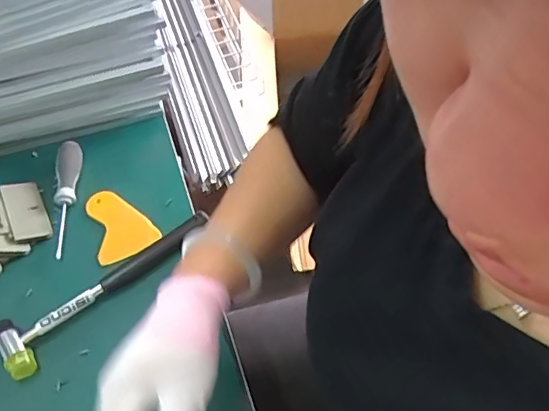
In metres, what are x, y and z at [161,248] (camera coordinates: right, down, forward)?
(-0.126, 0.048, 0.578)

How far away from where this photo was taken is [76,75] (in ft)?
2.064

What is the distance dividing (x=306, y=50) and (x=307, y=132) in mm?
1015

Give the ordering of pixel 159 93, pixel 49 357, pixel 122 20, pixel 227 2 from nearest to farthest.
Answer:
pixel 49 357, pixel 122 20, pixel 159 93, pixel 227 2

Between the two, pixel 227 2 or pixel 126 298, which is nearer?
pixel 126 298

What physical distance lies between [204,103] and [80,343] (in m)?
0.507

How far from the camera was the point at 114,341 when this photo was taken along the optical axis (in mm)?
560

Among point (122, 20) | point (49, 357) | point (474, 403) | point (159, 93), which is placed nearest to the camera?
point (474, 403)

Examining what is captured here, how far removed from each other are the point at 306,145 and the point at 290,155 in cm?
3.2

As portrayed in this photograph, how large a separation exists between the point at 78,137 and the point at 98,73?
11.0 centimetres

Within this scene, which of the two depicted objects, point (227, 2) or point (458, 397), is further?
point (227, 2)

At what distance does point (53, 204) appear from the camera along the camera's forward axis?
62.4 cm

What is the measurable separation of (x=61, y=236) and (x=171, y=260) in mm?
135

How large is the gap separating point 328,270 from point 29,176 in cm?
51.7

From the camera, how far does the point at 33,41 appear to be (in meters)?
0.576

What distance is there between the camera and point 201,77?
98.1 centimetres

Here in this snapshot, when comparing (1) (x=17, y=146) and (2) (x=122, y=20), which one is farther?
(1) (x=17, y=146)

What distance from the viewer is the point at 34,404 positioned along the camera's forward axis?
0.544 m

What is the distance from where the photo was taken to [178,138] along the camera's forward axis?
75.2 cm

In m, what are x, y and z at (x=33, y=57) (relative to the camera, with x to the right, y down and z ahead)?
(-0.274, -0.169, 0.588)

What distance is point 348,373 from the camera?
34.6 cm

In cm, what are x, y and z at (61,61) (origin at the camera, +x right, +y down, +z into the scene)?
(-25.3, -17.1, 61.1)

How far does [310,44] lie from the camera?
1.398 metres
